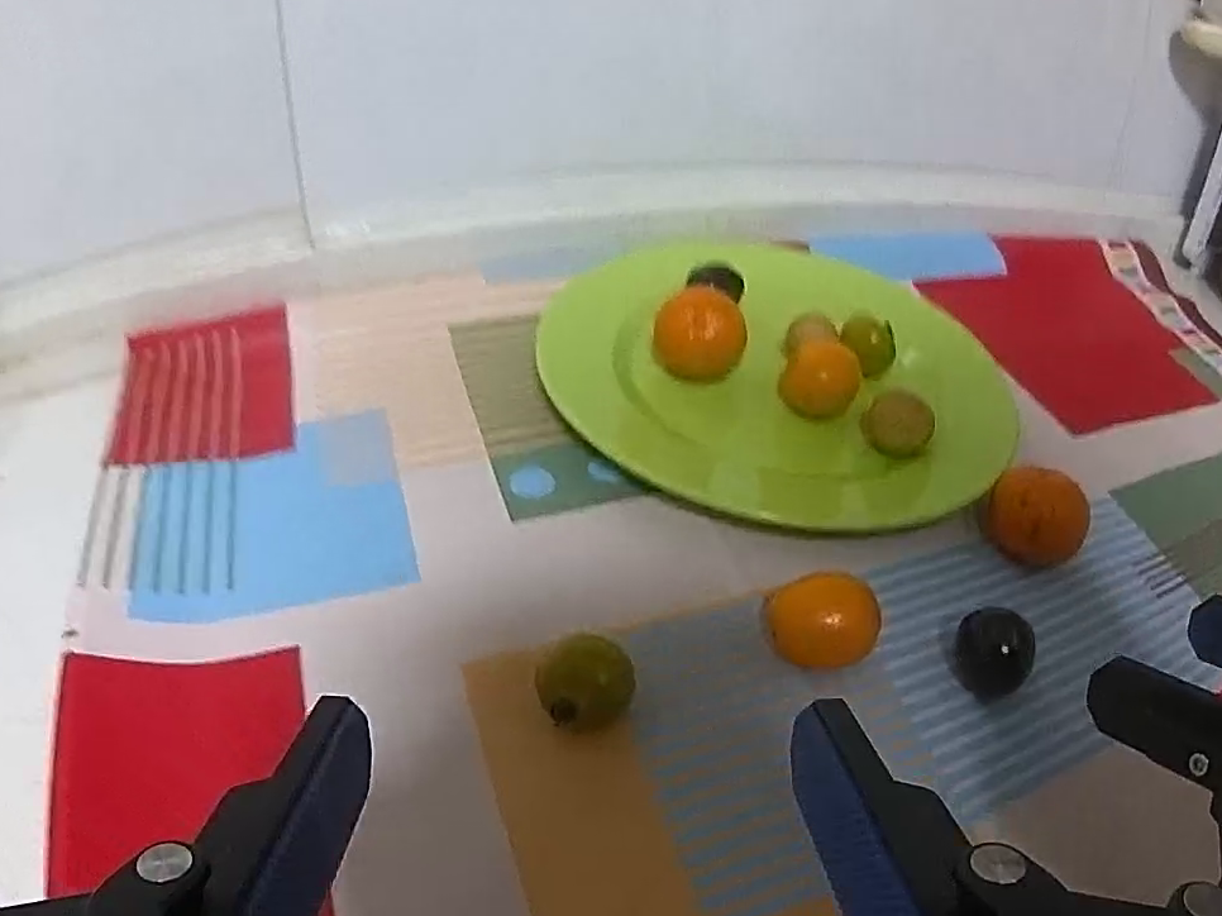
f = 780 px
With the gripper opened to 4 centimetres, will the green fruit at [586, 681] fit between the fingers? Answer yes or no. Yes.
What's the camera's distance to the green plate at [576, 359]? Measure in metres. 0.328 metres.
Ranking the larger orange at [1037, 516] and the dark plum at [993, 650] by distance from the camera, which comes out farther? The larger orange.
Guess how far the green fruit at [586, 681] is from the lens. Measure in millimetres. 208 millimetres.
